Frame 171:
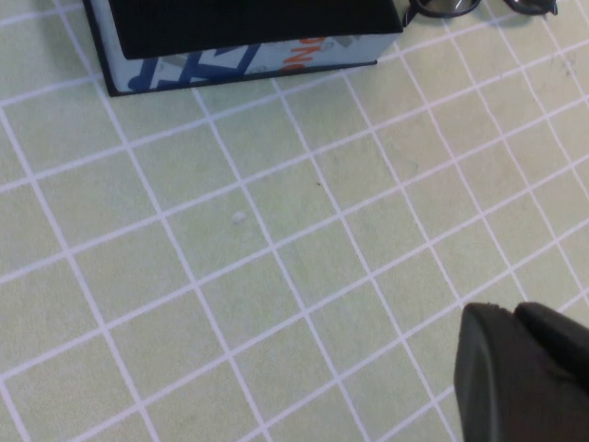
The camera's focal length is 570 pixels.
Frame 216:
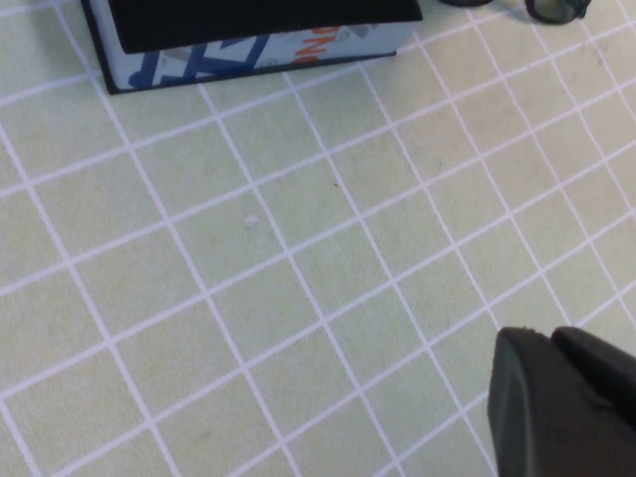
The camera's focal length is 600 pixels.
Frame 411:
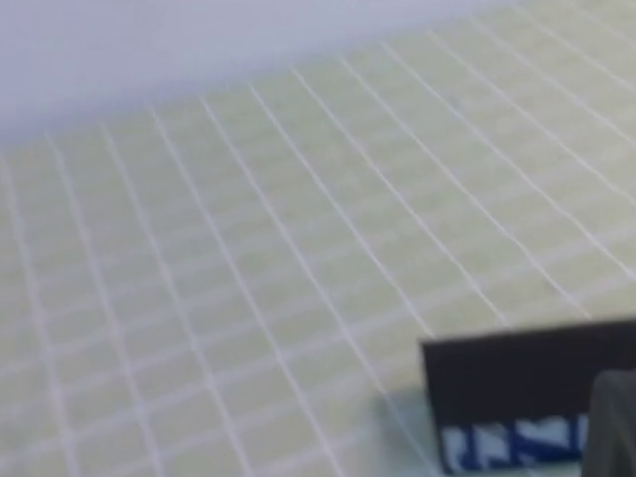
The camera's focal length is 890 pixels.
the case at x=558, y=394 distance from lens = 48 cm
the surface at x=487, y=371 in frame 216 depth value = 34 cm
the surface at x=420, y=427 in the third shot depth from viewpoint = 53 cm
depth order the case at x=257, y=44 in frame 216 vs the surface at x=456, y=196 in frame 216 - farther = the surface at x=456, y=196 in frame 216
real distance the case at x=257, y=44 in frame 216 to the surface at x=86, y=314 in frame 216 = 15 cm
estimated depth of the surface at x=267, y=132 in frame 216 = 32 cm
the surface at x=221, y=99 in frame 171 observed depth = 32 cm
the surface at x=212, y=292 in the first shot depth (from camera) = 29 cm
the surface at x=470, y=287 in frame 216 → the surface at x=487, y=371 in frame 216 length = 5 cm
